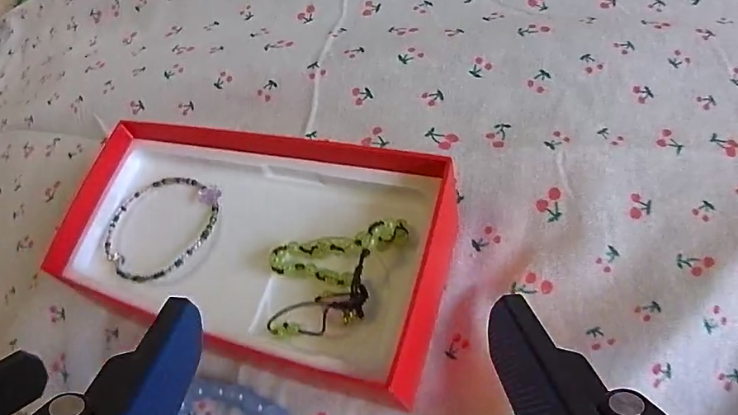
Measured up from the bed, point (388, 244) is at 3.3cm.
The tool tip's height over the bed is 9.1cm.
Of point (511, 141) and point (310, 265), point (310, 265) is higher.
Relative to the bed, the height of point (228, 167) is 3.3cm.
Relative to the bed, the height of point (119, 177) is 3.6cm.
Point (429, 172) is 3.9cm above the bed.
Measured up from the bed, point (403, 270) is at 3.3cm.
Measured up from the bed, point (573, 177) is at 0.0cm.
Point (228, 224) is 3.0cm above the bed.
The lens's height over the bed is 21.7cm.
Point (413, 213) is 3.4cm above the bed.
